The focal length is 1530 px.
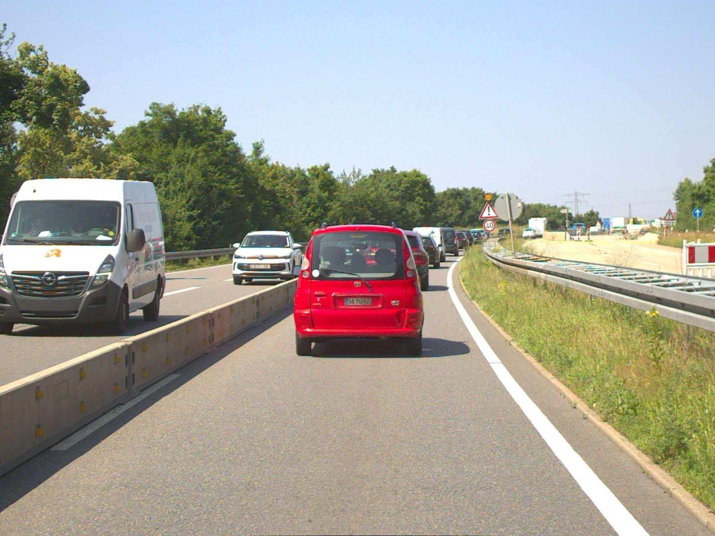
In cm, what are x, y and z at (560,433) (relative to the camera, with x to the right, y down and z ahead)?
(158, 127, 1190)

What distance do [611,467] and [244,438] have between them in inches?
115

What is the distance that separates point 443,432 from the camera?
12.0 m

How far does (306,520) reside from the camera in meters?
8.20

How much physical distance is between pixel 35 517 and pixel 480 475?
9.84 ft

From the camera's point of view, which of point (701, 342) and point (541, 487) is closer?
point (541, 487)

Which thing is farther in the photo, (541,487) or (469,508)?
(541,487)

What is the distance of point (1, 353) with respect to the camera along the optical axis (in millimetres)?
19670

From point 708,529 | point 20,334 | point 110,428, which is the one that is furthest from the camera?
point 20,334

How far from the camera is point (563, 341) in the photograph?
1854 cm

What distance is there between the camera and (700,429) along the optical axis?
10.1 meters

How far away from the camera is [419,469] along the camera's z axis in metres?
10.1

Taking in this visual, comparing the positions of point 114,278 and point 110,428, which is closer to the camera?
point 110,428

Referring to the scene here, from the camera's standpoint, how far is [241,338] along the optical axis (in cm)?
2211

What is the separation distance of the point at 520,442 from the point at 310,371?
601 cm

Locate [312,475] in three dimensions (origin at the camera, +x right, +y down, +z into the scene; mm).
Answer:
(-285, 1308, 9714)

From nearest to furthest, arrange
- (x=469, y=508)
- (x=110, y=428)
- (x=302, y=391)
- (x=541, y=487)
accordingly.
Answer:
(x=469, y=508)
(x=541, y=487)
(x=110, y=428)
(x=302, y=391)

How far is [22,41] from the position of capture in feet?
203

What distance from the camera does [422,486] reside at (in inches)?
372

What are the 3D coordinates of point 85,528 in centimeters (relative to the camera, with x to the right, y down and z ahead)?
(-142, 135, 799)

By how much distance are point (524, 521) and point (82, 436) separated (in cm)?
443

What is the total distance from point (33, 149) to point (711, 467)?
48.8m

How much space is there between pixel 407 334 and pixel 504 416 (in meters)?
5.75
